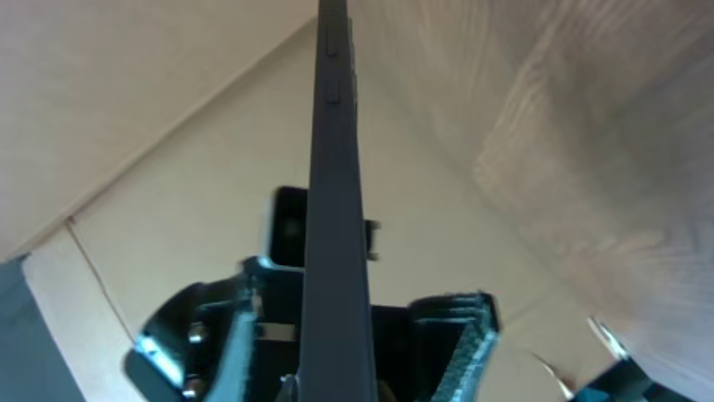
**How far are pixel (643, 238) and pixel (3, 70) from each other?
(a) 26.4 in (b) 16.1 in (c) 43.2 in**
(a)

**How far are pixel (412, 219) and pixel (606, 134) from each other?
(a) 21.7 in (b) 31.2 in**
(a)

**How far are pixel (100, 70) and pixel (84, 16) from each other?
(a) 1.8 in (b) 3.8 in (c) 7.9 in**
(b)

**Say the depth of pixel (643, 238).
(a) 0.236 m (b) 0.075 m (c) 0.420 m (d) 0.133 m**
(c)

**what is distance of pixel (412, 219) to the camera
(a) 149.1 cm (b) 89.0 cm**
(b)

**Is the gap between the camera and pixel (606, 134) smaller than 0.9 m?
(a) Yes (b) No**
(a)

